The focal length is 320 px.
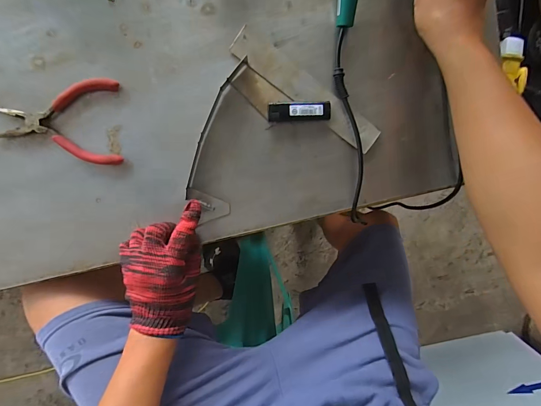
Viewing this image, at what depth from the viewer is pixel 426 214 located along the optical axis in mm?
1237

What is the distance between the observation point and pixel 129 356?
1.189 ft

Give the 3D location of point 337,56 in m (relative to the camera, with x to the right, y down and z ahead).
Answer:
(0.084, -0.182, 0.395)

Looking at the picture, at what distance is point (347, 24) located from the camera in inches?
15.16

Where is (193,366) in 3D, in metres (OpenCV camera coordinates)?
(-0.104, 0.223, 0.432)

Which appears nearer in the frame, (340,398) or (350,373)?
(340,398)

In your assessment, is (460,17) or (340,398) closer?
(460,17)

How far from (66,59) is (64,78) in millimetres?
23

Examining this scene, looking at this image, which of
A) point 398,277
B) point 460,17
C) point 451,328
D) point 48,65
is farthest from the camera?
point 451,328

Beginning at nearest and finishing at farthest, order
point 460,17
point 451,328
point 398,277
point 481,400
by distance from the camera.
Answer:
1. point 460,17
2. point 398,277
3. point 481,400
4. point 451,328

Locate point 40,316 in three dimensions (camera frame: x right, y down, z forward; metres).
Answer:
(-0.317, 0.157, 0.437)

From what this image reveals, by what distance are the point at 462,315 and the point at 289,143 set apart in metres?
1.358

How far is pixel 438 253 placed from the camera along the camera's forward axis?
4.339 ft

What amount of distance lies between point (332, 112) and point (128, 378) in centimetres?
39.1

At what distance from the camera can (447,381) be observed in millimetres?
782

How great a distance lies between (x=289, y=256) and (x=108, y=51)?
38.22 inches

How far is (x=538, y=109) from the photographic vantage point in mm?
589

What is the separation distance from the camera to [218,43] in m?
0.390

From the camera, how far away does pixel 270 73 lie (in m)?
0.398

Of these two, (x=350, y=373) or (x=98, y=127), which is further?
(x=350, y=373)

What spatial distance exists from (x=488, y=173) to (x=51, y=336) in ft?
1.818

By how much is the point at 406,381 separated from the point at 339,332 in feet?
0.359

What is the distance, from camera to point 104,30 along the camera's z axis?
1.243 feet
